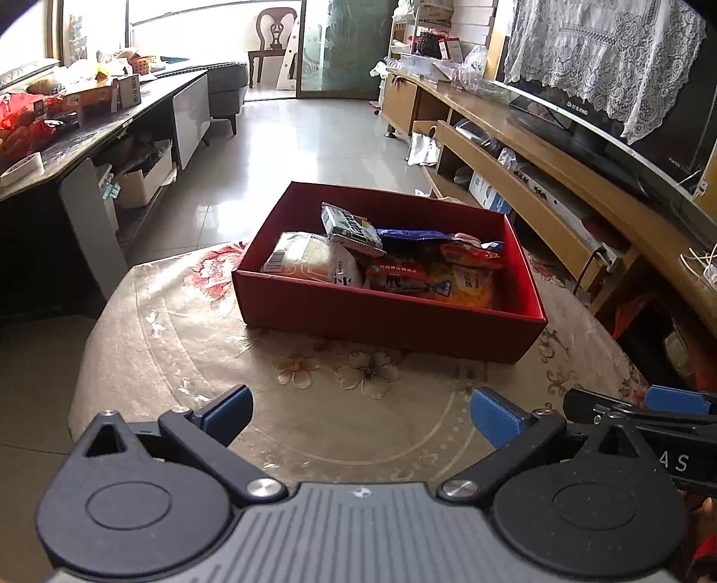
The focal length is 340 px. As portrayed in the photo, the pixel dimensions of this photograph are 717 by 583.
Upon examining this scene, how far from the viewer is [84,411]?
220mm

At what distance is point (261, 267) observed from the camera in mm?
312

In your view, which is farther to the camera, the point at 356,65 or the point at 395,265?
the point at 356,65

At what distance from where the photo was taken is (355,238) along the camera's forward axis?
1.021 feet

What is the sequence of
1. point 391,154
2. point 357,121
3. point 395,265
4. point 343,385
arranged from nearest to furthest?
point 343,385 → point 395,265 → point 391,154 → point 357,121

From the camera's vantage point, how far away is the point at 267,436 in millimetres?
242

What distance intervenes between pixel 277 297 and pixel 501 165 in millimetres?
588

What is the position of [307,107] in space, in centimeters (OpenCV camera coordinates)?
(-36.6, -138.9, 193.3)

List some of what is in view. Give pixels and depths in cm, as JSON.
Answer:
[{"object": "small green-and-white packet", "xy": [350, 227], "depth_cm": 32.0}, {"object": "dark blue bag", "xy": [412, 236], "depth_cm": 32.2}, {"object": "floral cloth", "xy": [188, 341], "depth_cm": 28.9}, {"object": "red crinkled bag", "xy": [471, 254], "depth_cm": 32.7}, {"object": "red box", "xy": [386, 321], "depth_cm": 28.0}, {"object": "barcode", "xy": [275, 260], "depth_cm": 28.3}]

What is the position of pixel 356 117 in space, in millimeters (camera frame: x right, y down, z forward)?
(-29, -1211, 1823)

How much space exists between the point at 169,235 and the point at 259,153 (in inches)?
26.01

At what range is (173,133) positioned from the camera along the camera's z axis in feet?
2.636

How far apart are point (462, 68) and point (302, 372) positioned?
3.756 feet

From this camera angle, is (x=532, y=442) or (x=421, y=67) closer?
(x=532, y=442)

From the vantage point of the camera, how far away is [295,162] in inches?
48.32

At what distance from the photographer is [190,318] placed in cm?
30.7

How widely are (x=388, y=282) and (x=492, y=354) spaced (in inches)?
4.81

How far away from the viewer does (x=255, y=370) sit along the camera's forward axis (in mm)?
280
